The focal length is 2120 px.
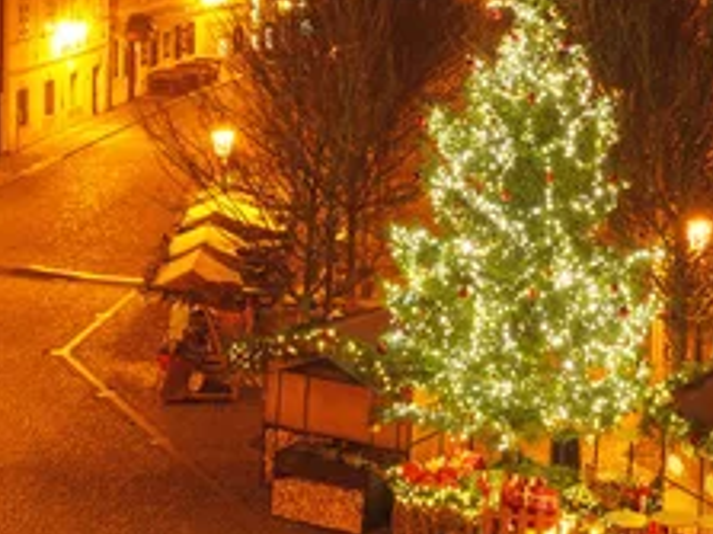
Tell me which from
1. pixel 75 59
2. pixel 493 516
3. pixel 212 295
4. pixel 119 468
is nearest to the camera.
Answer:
pixel 493 516

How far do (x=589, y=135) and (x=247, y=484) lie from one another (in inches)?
220

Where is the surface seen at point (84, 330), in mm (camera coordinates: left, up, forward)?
(4299, -1007, 34139)

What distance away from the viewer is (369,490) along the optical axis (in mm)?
22555

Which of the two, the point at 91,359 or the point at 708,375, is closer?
the point at 708,375

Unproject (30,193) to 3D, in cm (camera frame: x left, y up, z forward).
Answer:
(756, 172, 4996)

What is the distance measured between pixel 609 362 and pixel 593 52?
605cm

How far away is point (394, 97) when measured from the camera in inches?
1342

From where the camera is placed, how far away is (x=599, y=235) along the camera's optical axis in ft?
87.0

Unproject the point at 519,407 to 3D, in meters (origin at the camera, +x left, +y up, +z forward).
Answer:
(-1.76, -1.52, 22.87)

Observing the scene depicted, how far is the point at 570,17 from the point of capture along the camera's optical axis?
28.8 meters

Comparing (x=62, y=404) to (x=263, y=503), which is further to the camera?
(x=62, y=404)

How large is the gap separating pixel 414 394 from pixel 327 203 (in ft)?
27.6

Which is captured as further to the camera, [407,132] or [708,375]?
[407,132]

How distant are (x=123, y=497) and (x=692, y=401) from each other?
659 cm

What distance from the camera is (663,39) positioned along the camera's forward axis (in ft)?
91.3

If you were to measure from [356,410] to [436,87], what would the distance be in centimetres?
1960

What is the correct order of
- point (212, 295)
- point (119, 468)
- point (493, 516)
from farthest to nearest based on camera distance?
1. point (212, 295)
2. point (119, 468)
3. point (493, 516)

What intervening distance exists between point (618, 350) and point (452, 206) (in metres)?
2.63

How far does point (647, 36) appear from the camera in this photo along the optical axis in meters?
27.2

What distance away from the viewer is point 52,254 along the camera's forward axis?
4170 centimetres

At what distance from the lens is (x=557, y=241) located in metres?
23.3

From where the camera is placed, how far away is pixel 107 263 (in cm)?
4090
